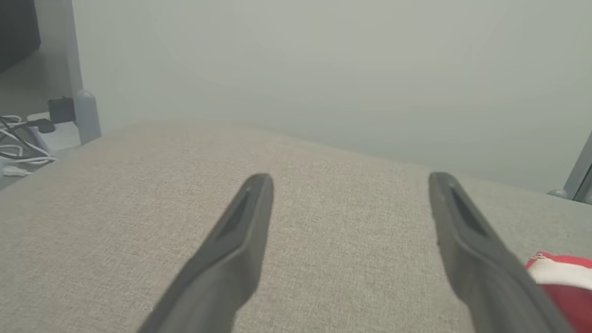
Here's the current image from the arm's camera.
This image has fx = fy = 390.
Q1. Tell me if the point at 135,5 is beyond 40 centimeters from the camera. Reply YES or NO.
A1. YES

